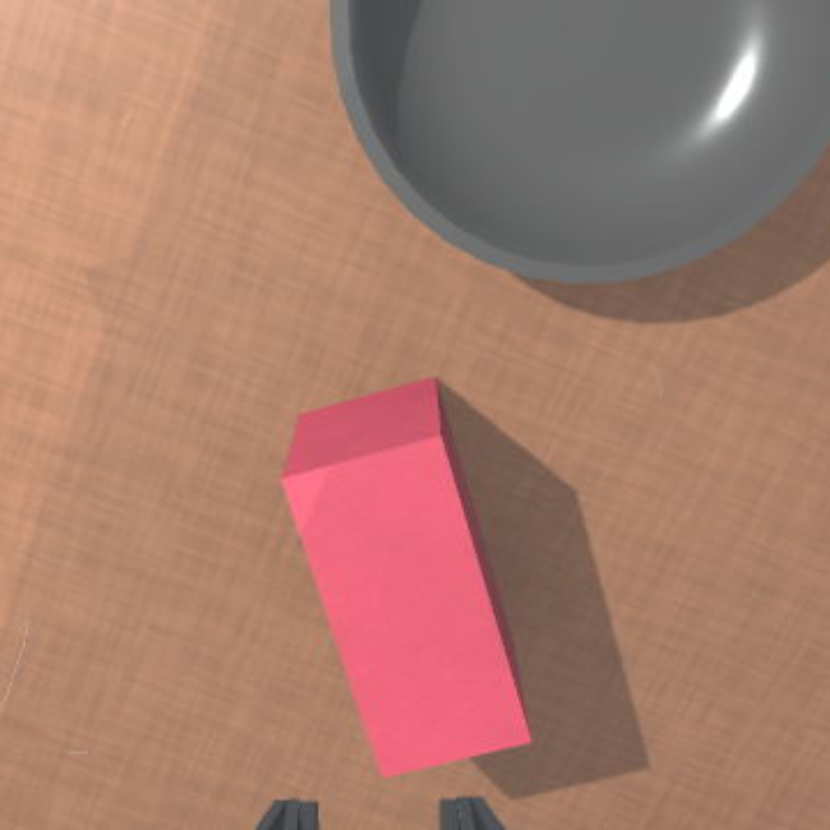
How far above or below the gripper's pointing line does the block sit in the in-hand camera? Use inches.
Up: 0.2 in.

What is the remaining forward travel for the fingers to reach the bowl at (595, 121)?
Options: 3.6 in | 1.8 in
3.6 in

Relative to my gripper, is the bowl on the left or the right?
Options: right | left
right

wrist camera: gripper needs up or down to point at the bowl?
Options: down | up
up

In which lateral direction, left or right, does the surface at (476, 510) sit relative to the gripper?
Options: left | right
right

